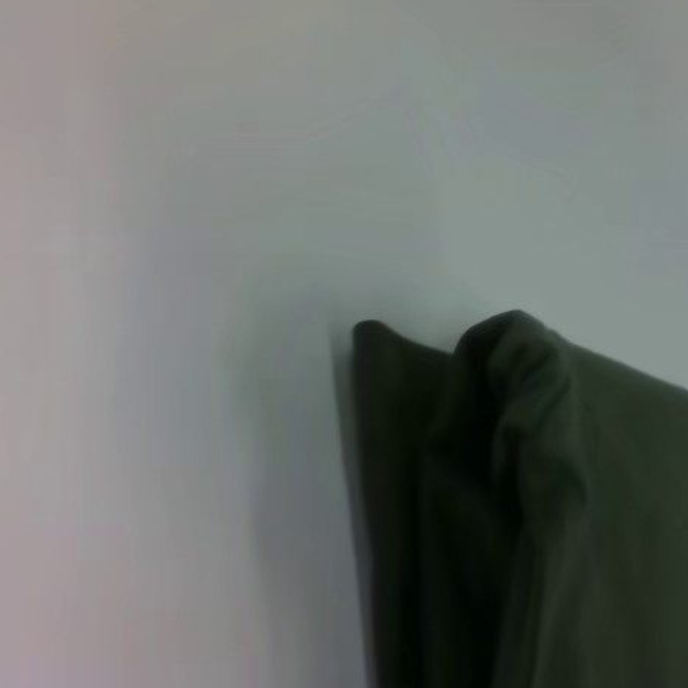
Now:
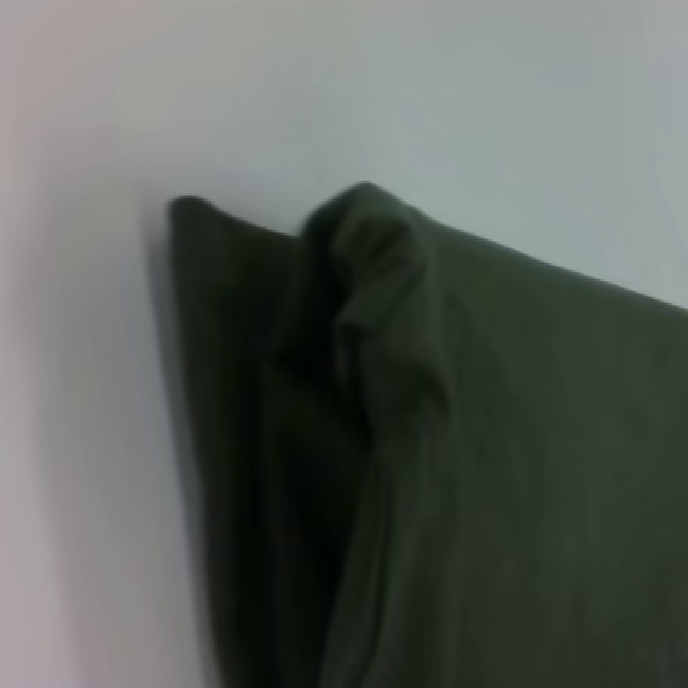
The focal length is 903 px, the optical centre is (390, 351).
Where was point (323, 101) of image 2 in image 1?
[466, 236]
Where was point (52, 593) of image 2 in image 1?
[269, 629]
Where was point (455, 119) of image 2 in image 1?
[573, 249]
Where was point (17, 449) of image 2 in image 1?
[245, 513]
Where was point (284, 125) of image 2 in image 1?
[436, 256]
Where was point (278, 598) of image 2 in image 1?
[435, 650]
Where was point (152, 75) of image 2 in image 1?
[338, 218]
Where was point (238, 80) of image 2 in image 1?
[402, 221]
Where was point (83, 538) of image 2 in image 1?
[291, 587]
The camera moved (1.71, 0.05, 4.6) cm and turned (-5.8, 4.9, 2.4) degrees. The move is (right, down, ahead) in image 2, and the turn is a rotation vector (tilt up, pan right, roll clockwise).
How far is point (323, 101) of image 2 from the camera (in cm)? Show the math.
Match in image 1: (466, 236)
Lens distortion: small
Corrected for the turn = (466, 236) rotated by (5.8, -4.9, -2.4) degrees = (382, 141)
Disparity in x = 382 - 323 = 59 px
Pixels from centre = 382 - 390 = -8 px
Depth = (focal length × move right - pixels from centre × move ahead) / disparity = (903 × 1.71 - (-8) × 4.6) / 59 = (1544.13 - (-36.8)) / 59 = 1580.93 / 59 = 26.8 cm
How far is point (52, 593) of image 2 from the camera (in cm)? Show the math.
Match in image 1: (269, 629)
Lens distortion: small
Corrected for the turn = (269, 629) rotated by (5.8, -4.9, -2.4) degrees = (203, 541)
Disparity in x = 203 - 52 = 151 px
Pixels from centre = 203 - 390 = -187 px
Depth = (focal length × move right - pixels from centre × move ahead) / disparity = (903 × 1.71 - (-187) × 4.6) / 151 = (1544.13 - (-860.2)) / 151 = 2404.33 / 151 = 15.9 cm
